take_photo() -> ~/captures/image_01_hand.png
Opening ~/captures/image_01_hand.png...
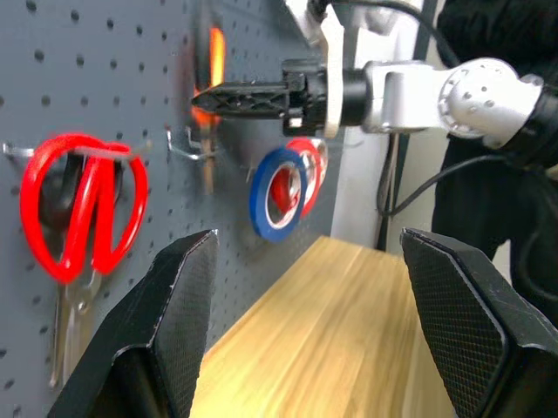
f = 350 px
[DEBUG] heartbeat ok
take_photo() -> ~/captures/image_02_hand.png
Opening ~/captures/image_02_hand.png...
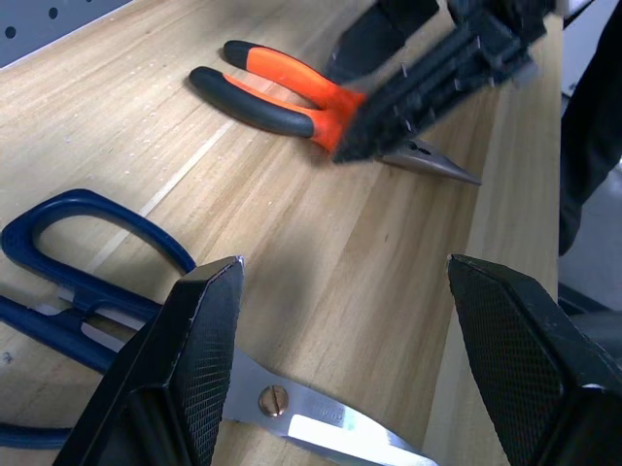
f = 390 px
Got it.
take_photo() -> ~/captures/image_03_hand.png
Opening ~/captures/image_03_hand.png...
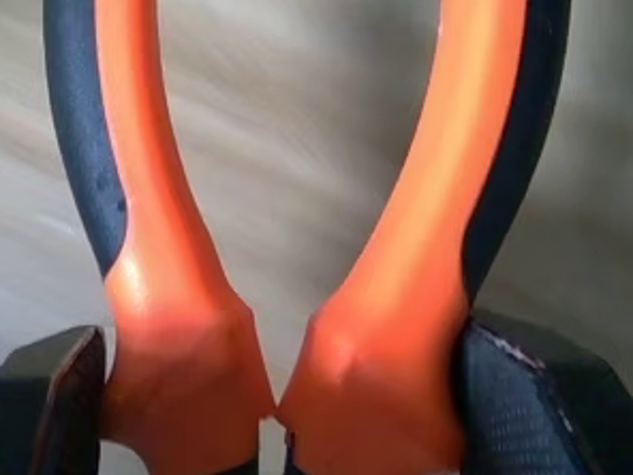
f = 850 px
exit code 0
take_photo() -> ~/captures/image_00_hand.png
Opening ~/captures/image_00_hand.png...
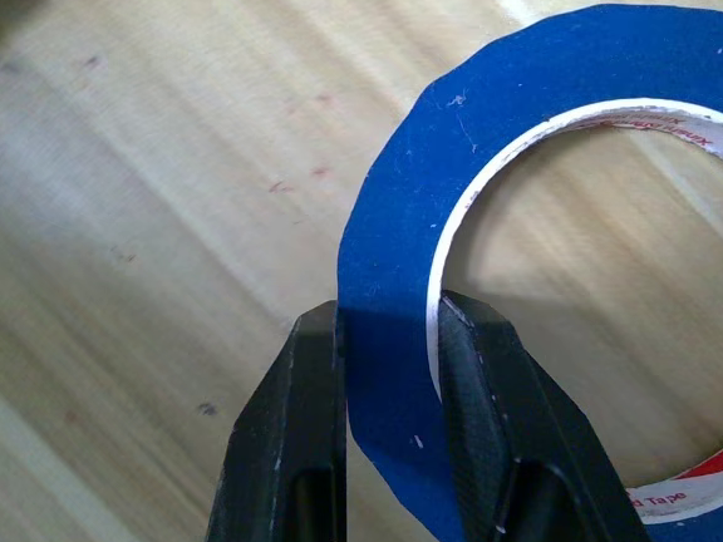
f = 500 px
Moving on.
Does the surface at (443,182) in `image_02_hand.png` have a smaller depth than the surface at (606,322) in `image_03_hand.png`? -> no
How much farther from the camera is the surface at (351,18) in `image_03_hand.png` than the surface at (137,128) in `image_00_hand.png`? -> 2.7 cm
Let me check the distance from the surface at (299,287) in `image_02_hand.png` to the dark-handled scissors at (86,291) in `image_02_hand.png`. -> approximately 7.8 cm
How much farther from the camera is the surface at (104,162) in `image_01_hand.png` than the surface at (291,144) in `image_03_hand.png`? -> 5.3 cm
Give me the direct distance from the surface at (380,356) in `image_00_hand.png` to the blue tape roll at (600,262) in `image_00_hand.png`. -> approximately 5.5 cm
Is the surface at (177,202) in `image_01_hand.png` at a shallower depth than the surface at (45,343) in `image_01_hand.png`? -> no
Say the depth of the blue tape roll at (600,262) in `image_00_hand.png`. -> approximately 11.2 cm
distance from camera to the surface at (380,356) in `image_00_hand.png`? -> approximately 9.5 cm
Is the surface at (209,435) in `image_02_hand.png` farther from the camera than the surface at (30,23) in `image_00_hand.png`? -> no
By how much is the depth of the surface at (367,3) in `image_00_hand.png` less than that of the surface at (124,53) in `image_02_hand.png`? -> 9.0 cm
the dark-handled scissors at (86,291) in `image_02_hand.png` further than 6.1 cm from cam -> yes
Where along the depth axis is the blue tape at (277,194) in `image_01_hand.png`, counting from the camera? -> approximately 42.0 cm
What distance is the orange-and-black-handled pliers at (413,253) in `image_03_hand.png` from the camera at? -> approximately 8.5 cm
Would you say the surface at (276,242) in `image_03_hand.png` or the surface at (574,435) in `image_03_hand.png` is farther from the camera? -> the surface at (276,242) in `image_03_hand.png`
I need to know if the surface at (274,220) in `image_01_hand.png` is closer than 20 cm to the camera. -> no
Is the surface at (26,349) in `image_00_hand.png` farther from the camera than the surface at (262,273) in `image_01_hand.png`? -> no
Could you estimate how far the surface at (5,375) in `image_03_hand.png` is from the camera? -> approximately 7.8 cm
